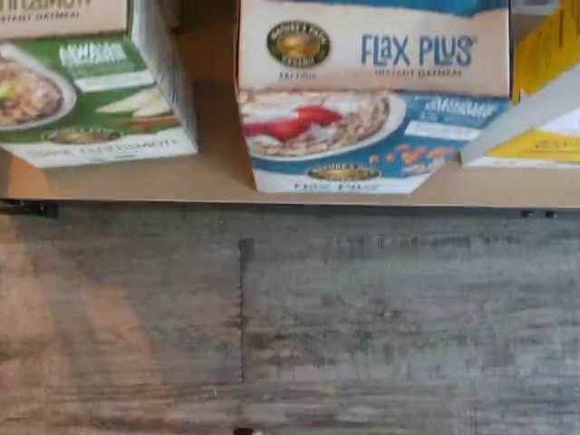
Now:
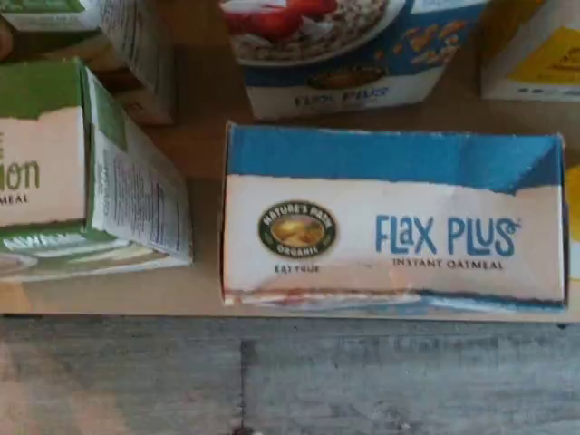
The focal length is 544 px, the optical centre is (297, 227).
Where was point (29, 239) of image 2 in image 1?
[80, 49]
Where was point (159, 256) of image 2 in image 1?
[173, 124]
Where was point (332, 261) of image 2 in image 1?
[326, 70]
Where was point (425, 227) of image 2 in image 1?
[401, 44]
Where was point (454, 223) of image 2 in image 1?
[424, 41]
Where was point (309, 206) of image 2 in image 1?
[308, 25]
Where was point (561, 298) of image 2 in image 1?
[507, 94]
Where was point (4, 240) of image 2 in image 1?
[61, 48]
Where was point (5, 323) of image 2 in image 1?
[24, 223]
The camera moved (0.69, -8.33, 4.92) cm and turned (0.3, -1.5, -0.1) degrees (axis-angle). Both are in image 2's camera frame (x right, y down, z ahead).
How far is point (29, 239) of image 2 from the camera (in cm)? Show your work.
In image 1: (80, 49)
Lens distortion: small
Corrected for the turn = (80, 49) rotated by (-0.3, 1.5, 0.1) degrees = (97, 54)
Disparity in y = 54 - 239 = -185 px
Pixels from centre = 54 - 227 = -173 px
Depth = (focal length × move down - pixels from centre × move ahead) / disparity = (544 × (-8.33) - (-173) × 4.92) / (-185) = (-4531.52 - (-851.16)) / (-185) = -3680.36 / (-185) = 19.9 cm
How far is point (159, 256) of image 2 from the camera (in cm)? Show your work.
In image 1: (173, 124)
Lens distortion: small
Corrected for the turn = (173, 124) rotated by (-0.3, 1.5, 0.1) degrees = (188, 127)
Disparity in y = 127 - 256 = -129 px
Pixels from centre = 127 - 227 = -100 px
Depth = (focal length × move down - pixels from centre × move ahead) / disparity = (544 × (-8.33) - (-100) × 4.92) / (-129) = (-4531.52 - (-492)) / (-129) = -4039.52 / (-129) = 31.3 cm
